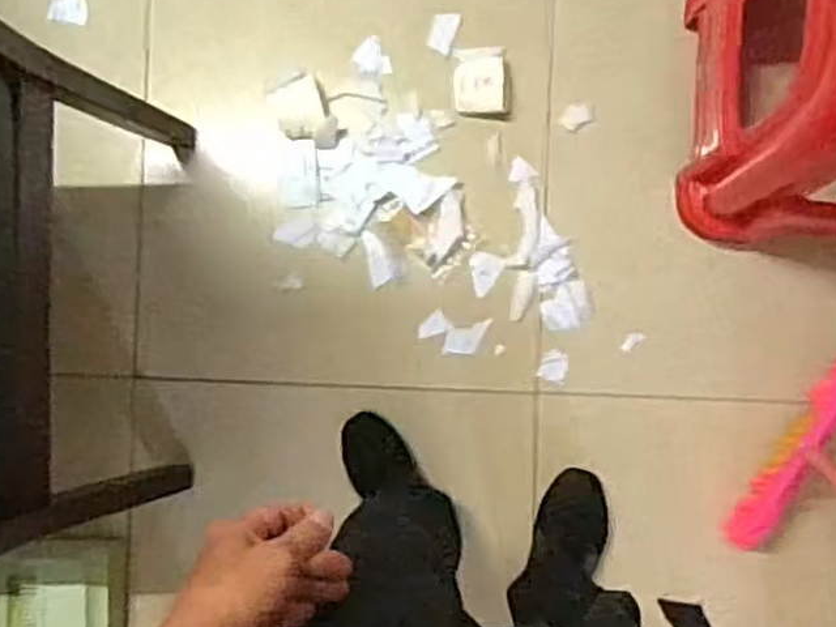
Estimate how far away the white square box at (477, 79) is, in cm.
125.7
